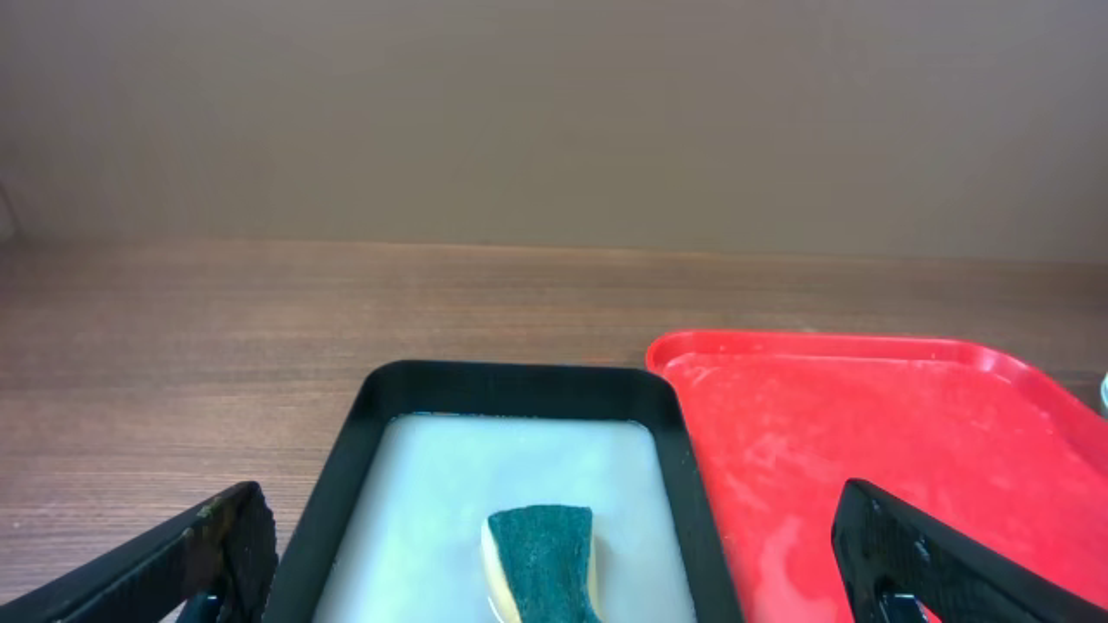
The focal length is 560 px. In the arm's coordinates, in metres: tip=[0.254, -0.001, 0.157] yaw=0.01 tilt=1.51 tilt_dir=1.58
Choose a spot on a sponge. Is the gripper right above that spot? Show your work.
Sponge: at (537, 537)
Spot straight below the gripper: below the image
Offset right in the image ~ 0.000 m
Offset up in the image ~ 0.102 m
Image right, in the arm's axes = (cos(yaw), sin(yaw)) = (cos(0.01), sin(0.01)) = (1.000, 0.010)
Image up, in the arm's axes = (-sin(yaw), cos(yaw)) = (-0.010, 1.000)
Move = offset right * image right + offset up * image up = 0.000 * (1.000, 0.010) + 0.102 * (-0.010, 1.000) = (-0.001, 0.102) m
Goal = tip + move = (0.254, -0.001) + (-0.001, 0.102) = (0.253, 0.101) m
Distance to move = sqrt((-0.001)**2 + 0.102**2) = 0.102 m
Lined up (within 0.02 m)? 0.102 >= 0.02, so no
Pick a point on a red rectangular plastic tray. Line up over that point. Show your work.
Red rectangular plastic tray: at (925, 416)
Spot straight below the gripper: below the image
Offset right in the image ~ 0.265 m
Offset up in the image ~ 0.235 m
Image right, in the arm's axes = (cos(yaw), sin(yaw)) = (cos(0.01), sin(0.01)) = (1.000, 0.010)
Image up, in the arm's axes = (-sin(yaw), cos(yaw)) = (-0.010, 1.000)
Move = offset right * image right + offset up * image up = 0.265 * (1.000, 0.010) + 0.235 * (-0.010, 1.000) = (0.263, 0.238) m
Goal = tip + move = (0.254, -0.001) + (0.263, 0.238) = (0.517, 0.237) m
Distance to move = sqrt(0.263**2 + 0.238**2) = 0.355 m
Lined up before the move (within 0.02 m)? 0.355 >= 0.02, so no
